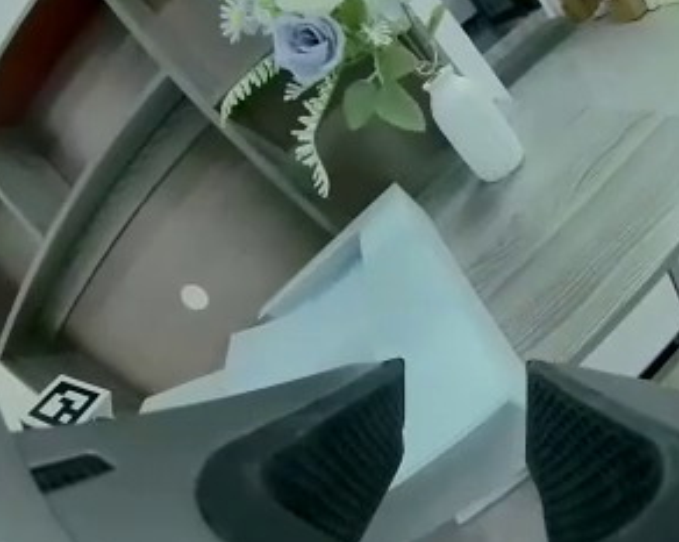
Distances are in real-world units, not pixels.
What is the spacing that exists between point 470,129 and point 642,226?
20.3 centimetres

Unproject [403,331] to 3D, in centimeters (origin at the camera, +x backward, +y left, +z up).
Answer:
(-21.4, -3.7, -3.7)

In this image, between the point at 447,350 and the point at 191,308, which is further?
the point at 191,308

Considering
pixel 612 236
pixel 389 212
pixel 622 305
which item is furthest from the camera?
pixel 389 212

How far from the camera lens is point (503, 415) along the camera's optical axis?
0.446 ft

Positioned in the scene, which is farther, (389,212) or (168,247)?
(168,247)

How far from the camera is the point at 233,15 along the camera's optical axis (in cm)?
23.4

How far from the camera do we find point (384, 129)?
0.541m

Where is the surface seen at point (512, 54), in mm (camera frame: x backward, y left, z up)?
(-2608, -1523, 2038)

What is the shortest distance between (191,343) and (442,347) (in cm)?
64.6

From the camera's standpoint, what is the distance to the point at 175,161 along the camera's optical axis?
557 mm

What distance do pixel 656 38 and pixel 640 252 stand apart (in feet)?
8.180

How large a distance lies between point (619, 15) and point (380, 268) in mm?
3159

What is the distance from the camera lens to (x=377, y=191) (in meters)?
0.591

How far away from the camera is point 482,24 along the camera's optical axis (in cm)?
279.6

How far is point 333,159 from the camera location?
1.860 ft

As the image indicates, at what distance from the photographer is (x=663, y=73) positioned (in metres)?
1.101

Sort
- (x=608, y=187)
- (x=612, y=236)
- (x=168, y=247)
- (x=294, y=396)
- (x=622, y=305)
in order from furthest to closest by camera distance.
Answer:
1. (x=168, y=247)
2. (x=608, y=187)
3. (x=612, y=236)
4. (x=622, y=305)
5. (x=294, y=396)

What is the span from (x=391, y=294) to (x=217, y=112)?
0.317m

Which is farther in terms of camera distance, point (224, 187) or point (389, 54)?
point (224, 187)

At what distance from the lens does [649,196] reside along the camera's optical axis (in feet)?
0.550

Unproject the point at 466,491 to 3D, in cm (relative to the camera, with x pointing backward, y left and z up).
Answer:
(-16.2, -5.5, -11.4)

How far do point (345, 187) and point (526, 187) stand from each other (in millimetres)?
347
